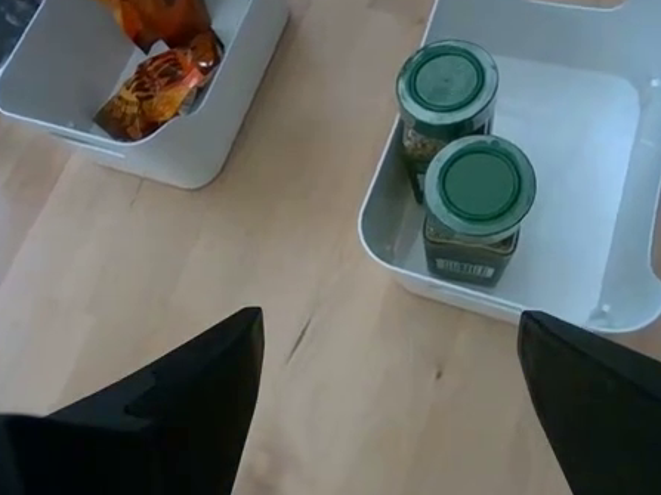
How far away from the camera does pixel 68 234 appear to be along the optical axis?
1.207 ft

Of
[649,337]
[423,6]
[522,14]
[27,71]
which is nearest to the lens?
[649,337]

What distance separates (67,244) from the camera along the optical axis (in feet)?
1.198

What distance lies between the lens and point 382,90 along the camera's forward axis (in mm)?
348

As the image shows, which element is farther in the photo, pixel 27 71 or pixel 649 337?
pixel 27 71

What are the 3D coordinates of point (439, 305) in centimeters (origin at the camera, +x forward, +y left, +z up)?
(29.4, -6.7, -3.6)

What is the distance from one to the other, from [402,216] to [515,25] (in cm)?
14.3

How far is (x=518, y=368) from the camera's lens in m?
0.274

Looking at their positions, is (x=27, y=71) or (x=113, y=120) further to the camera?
(x=113, y=120)

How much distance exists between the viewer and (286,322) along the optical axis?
0.312 meters

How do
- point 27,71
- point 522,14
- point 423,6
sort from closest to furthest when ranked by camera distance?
point 522,14, point 27,71, point 423,6

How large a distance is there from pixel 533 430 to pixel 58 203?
37.4cm

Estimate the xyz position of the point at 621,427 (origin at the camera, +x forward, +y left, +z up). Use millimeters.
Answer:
(71, -44, -27)

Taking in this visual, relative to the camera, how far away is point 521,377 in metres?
0.273

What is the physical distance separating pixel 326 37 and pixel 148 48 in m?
0.150

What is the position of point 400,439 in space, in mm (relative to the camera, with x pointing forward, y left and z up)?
(276, -40, -112)

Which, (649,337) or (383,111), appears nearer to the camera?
(649,337)

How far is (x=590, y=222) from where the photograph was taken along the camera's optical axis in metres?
0.288

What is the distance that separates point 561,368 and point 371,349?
21.2 centimetres

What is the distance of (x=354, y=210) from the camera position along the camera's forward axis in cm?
32.5

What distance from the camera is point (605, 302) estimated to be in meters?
0.266

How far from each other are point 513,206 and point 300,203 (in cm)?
17.2

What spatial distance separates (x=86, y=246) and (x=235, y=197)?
4.78 inches
